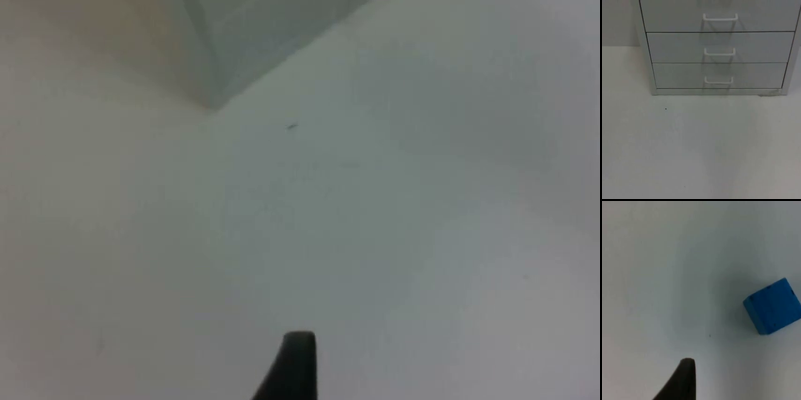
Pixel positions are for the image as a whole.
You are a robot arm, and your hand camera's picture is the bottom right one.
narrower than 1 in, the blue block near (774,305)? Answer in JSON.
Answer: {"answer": false}
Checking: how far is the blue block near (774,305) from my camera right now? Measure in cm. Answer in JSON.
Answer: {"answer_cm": 29.1}
